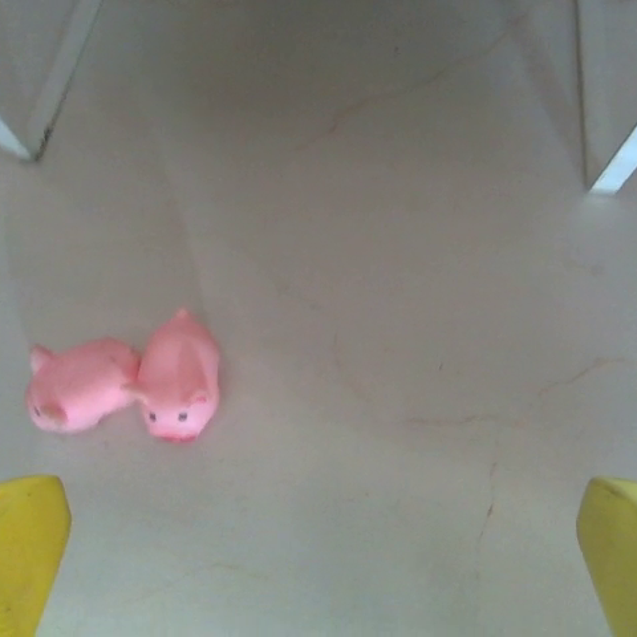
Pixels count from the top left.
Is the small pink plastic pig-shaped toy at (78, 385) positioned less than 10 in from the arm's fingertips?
yes
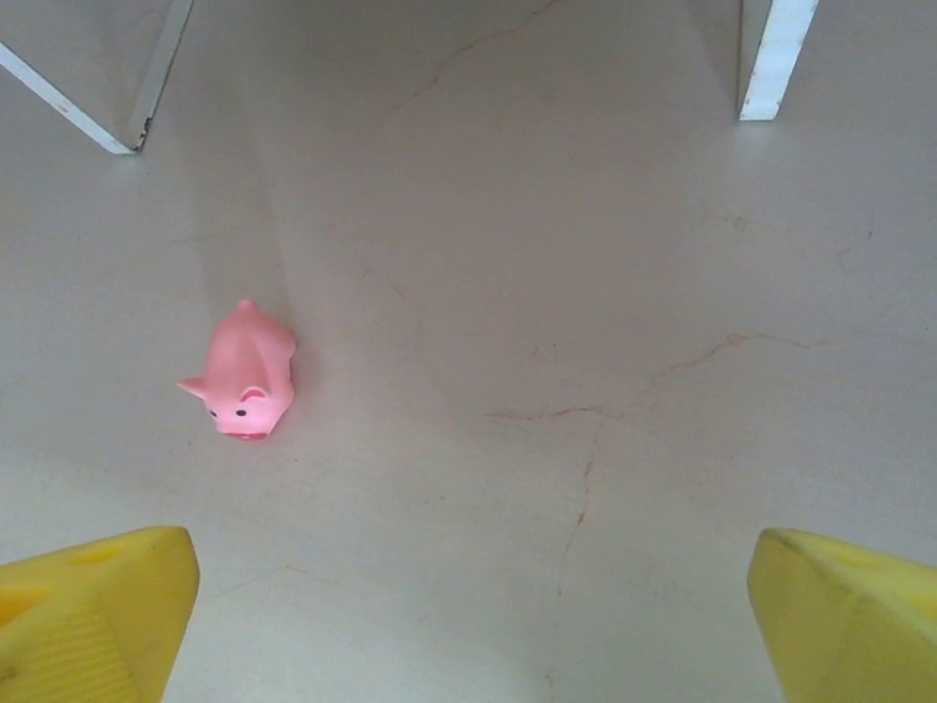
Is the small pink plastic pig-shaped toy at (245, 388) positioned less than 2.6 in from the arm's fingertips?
no
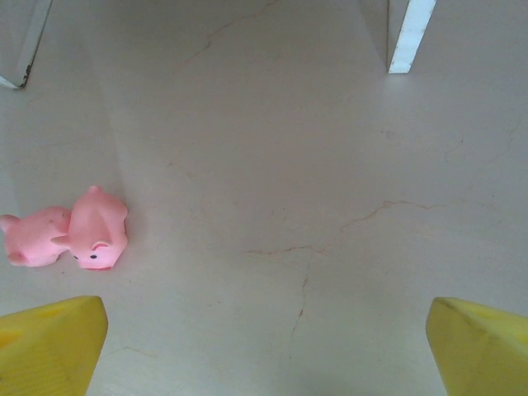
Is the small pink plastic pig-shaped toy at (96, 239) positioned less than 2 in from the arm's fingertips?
no
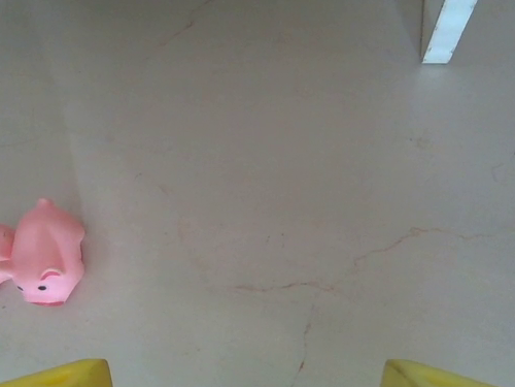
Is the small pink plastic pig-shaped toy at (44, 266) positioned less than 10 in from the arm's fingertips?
yes
